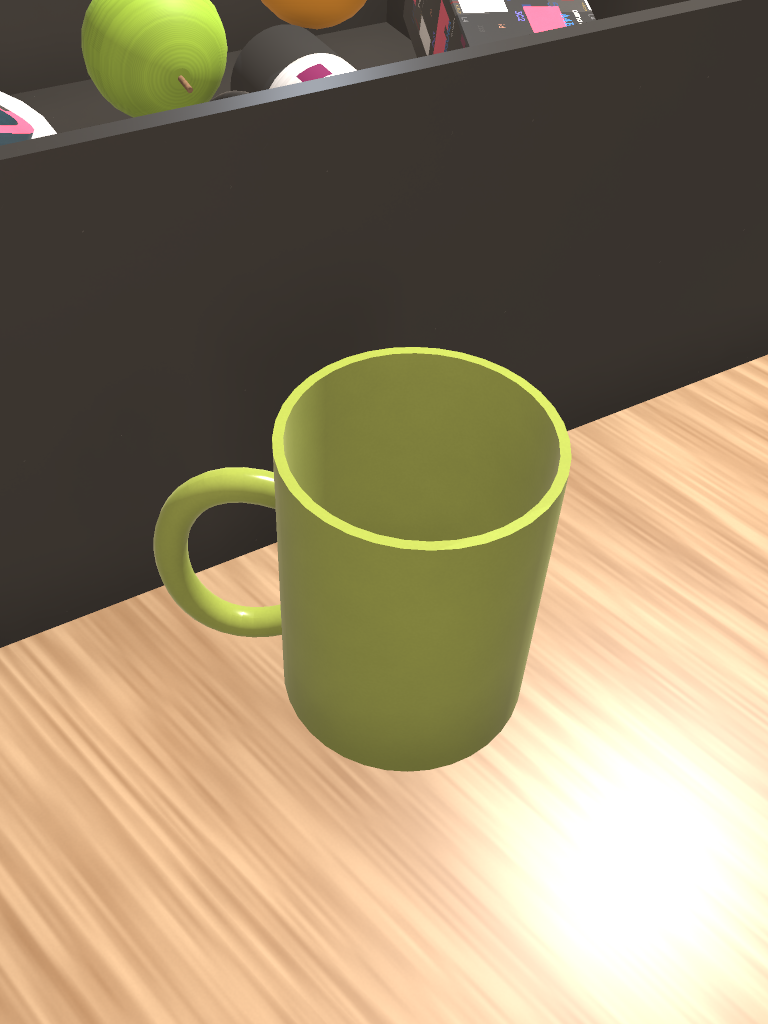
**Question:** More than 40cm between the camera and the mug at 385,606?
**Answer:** No

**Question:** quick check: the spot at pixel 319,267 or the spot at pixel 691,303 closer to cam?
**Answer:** The spot at pixel 319,267

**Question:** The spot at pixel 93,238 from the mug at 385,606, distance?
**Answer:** About 12.3cm

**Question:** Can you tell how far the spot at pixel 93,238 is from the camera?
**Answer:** About 28.2cm

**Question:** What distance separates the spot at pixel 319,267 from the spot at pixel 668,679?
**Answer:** About 18.0cm

